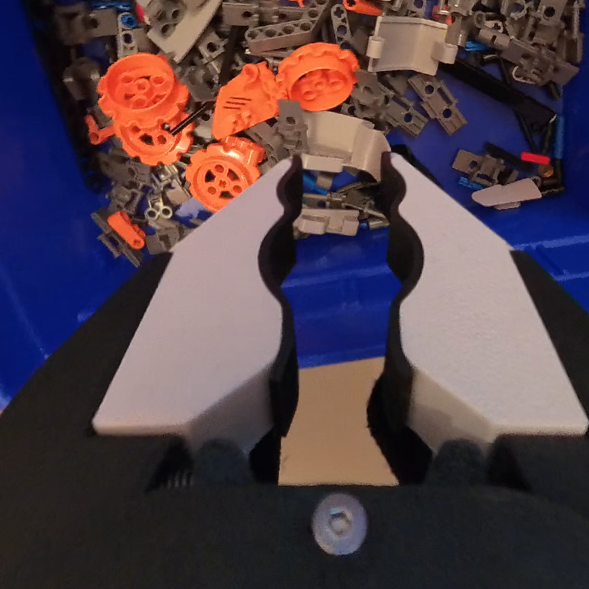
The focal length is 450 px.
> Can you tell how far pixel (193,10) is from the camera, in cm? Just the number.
19.0
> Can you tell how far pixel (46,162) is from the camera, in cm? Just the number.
21.9
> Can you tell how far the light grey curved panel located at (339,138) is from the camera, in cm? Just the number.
22.4
